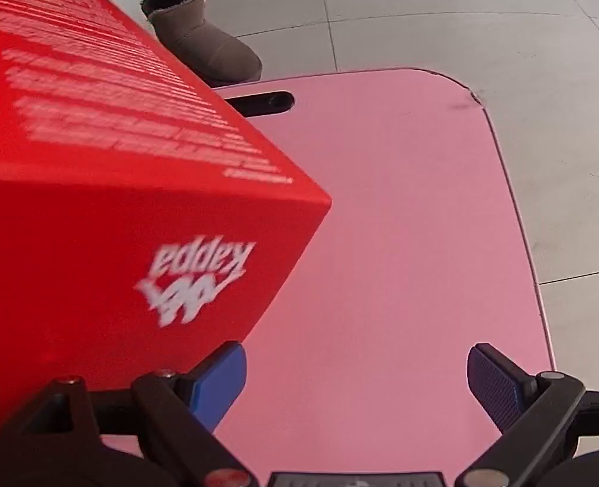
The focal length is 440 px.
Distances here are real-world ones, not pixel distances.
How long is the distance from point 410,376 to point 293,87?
25.0 centimetres

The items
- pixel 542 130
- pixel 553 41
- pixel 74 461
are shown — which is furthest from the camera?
pixel 553 41

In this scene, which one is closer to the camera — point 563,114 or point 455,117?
point 455,117

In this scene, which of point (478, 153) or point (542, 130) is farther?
point (542, 130)

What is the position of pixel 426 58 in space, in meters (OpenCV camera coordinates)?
(0.228, -0.348, 0.745)

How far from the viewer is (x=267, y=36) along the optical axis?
0.838 m

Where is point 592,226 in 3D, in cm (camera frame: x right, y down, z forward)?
(42.1, -2.5, 53.4)

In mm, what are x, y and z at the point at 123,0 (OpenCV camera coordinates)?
(-534, -697, 1066)

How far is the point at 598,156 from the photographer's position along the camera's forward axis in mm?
586

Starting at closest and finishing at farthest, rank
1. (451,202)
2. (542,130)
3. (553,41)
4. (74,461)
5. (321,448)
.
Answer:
(74,461), (321,448), (451,202), (542,130), (553,41)

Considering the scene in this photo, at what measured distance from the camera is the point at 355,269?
0.883 ft

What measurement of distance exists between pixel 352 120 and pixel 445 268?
0.139 metres

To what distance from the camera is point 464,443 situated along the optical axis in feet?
0.690

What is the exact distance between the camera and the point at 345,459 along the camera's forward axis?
8.57 inches

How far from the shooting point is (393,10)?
2.729 feet

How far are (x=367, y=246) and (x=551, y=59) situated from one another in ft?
2.343

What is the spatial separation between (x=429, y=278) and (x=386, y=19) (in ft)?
2.449

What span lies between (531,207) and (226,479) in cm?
61.8

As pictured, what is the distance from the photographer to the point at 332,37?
809mm

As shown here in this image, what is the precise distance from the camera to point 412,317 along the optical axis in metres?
0.249

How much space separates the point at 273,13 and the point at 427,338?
0.865m

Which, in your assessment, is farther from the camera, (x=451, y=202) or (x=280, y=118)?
(x=280, y=118)

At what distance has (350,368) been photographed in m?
0.242
